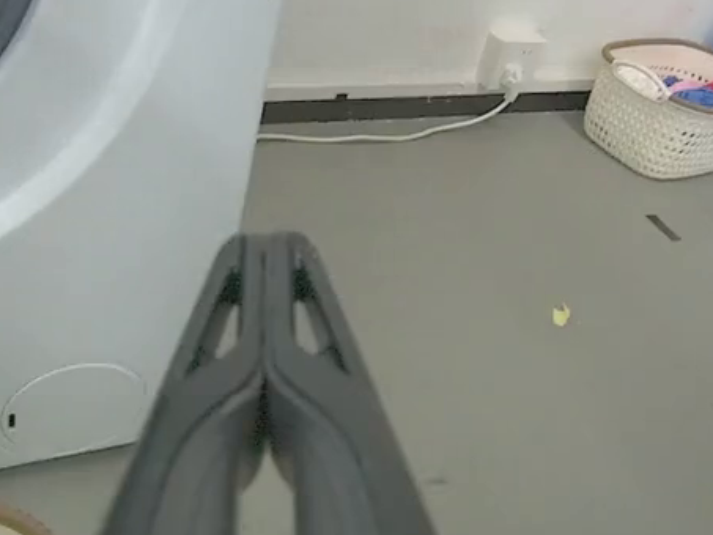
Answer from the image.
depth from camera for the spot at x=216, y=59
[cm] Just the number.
44.0

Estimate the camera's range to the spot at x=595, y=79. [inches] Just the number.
54.7

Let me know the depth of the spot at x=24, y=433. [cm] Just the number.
59.3

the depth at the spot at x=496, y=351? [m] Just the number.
0.912

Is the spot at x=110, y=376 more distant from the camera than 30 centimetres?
yes

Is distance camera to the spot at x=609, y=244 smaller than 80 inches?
yes

